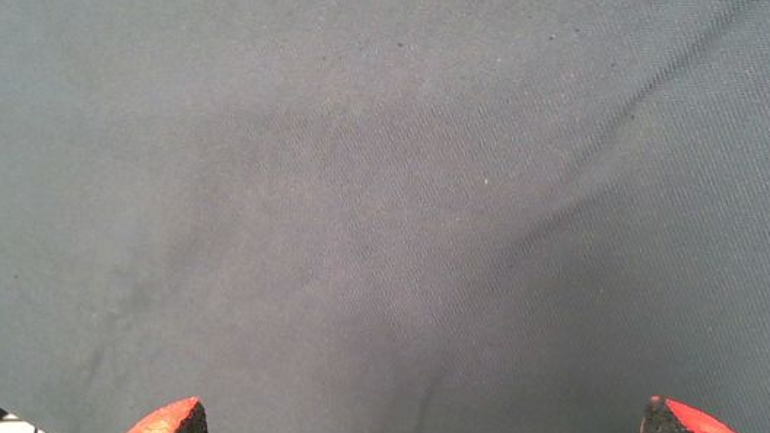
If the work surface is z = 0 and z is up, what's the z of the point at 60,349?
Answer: Its height is 0.0 cm.
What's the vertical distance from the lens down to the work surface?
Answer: It's 18.0 cm up.
